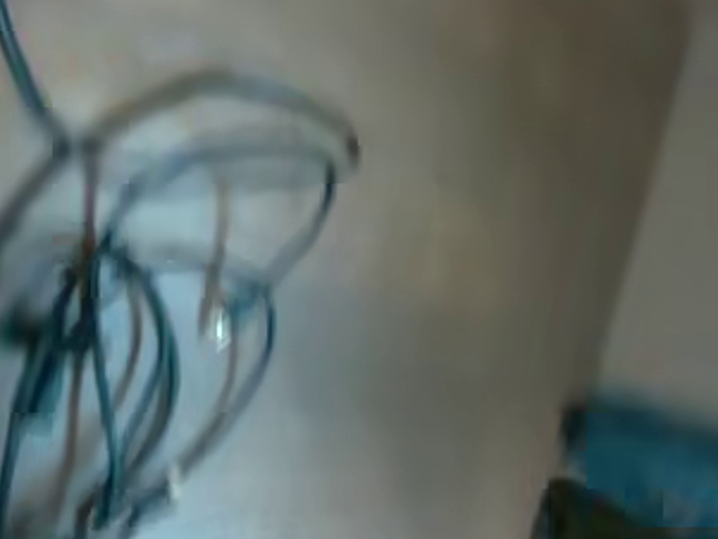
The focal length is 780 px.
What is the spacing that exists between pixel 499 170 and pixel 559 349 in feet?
0.895

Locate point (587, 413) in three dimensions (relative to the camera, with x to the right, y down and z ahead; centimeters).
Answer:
(6.3, 4.0, 23.6)

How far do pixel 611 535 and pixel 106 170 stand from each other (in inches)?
12.97

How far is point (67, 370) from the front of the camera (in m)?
0.378

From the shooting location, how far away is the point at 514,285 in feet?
2.510

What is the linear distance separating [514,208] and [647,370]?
1.240 feet

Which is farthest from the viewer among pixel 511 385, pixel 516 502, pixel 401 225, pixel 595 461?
pixel 516 502

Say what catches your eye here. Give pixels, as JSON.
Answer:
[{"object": "cables", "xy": [75, 327]}]

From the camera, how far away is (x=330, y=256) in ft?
1.744

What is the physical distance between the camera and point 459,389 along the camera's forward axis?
0.727 m

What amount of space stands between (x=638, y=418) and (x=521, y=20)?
0.499m

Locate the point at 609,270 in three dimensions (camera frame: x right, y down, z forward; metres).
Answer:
(0.279, 0.000, 0.955)

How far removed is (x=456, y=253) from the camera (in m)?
0.667

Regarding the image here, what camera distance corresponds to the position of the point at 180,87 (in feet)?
1.297

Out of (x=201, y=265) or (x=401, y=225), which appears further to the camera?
(x=401, y=225)

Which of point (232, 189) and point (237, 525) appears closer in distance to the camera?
point (232, 189)

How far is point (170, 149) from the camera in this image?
15.70 inches

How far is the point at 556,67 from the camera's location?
73.3 cm
